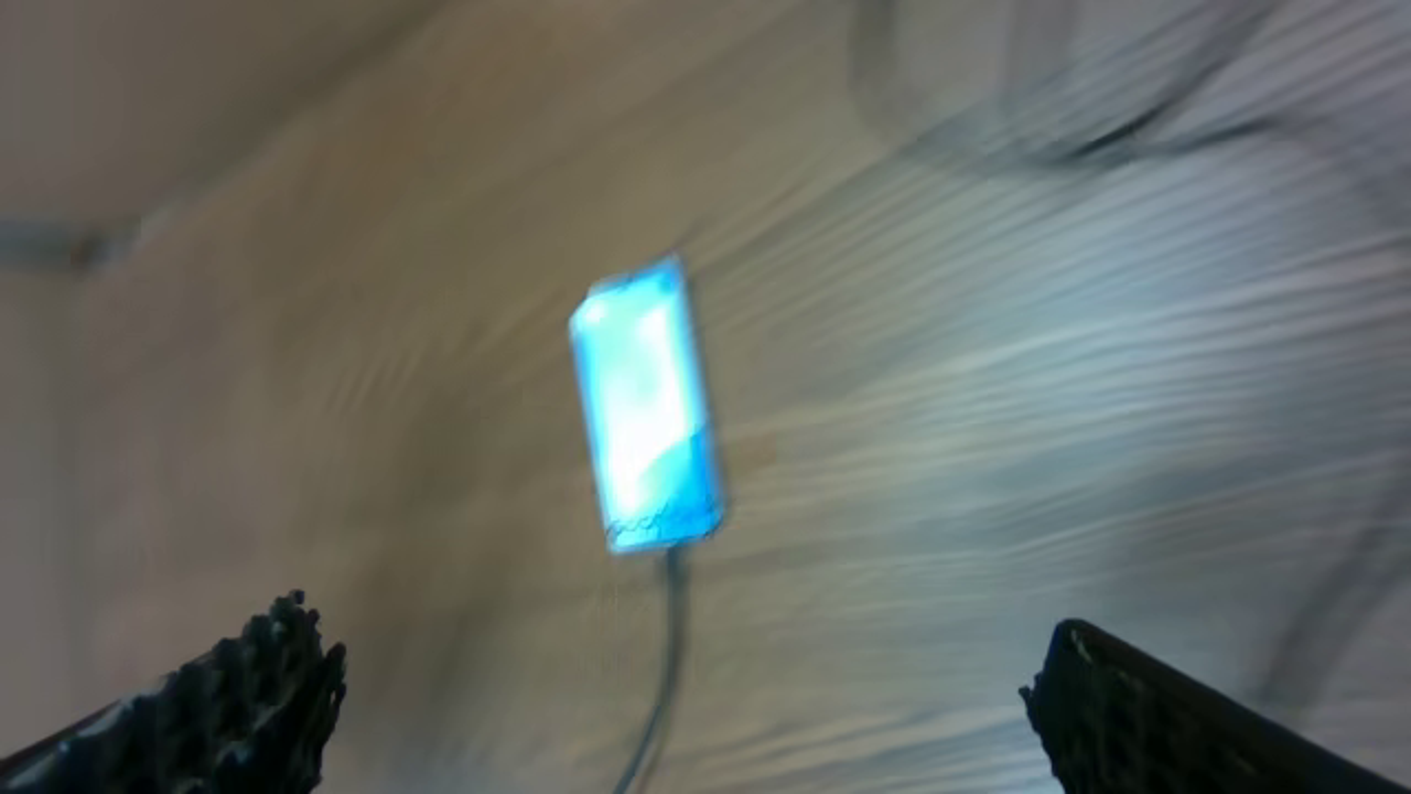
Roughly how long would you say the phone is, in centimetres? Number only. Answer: 16.7
